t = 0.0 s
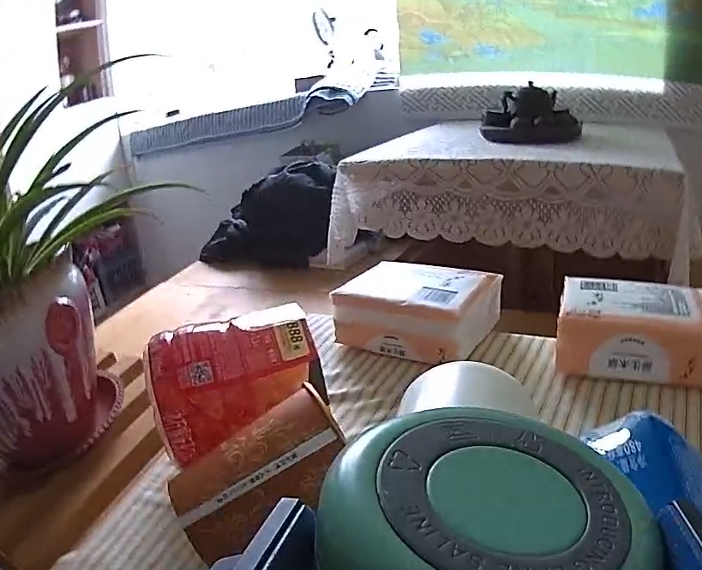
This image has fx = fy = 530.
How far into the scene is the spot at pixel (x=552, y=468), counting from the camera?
Close to 0.106 meters.
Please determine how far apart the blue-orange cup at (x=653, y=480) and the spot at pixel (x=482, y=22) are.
My estimate is 1.626 meters.
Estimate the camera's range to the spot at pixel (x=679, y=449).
The camera is 0.174 meters from the spot at pixel (x=679, y=449).
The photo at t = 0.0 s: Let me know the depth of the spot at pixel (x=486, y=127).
I'd say 1.177 meters.
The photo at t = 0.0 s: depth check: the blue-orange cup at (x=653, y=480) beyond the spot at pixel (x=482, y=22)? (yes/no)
no
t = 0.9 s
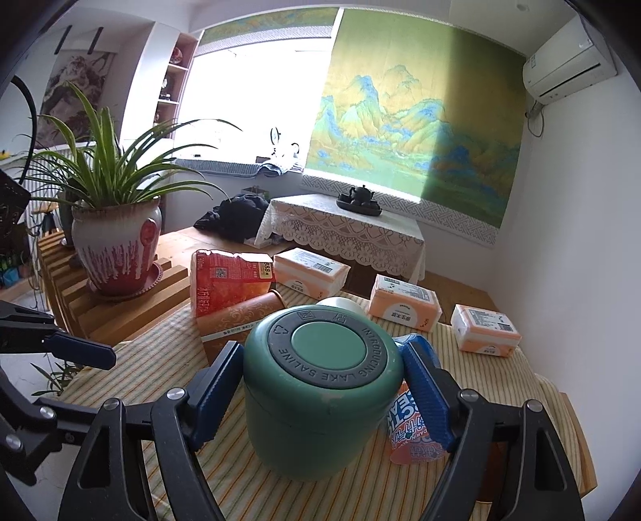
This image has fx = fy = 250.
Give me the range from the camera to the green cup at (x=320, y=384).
The green cup at (x=320, y=384) sits about 0.086 meters away.
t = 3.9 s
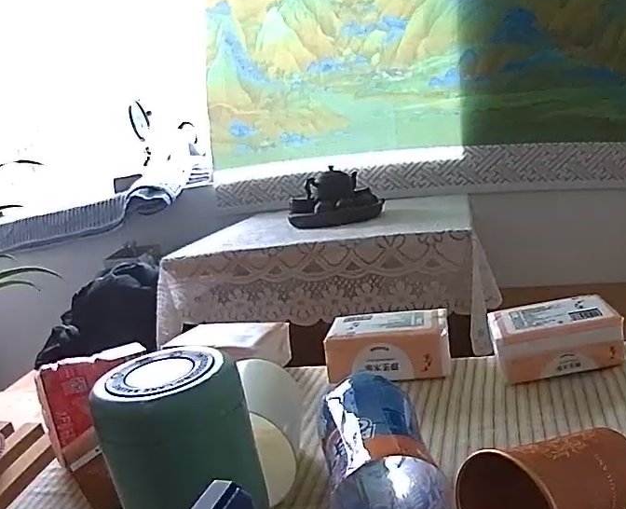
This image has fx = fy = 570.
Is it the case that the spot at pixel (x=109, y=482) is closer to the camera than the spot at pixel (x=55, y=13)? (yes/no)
yes
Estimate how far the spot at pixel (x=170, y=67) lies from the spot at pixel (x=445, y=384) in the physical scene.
The distance is about 2.467 meters.
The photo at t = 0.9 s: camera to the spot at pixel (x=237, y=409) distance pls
Maybe 0.187 meters.
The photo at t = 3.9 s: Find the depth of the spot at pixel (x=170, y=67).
The camera is 2.589 meters from the spot at pixel (x=170, y=67).
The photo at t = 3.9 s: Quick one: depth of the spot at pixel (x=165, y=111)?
2.656 meters, roughly.
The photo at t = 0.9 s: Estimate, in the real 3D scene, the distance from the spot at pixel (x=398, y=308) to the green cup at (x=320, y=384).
~0.300 meters
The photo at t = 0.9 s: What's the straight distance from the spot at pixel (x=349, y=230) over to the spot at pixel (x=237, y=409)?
I get 0.914 meters.
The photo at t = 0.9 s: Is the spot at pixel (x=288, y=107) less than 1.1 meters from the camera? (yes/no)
no
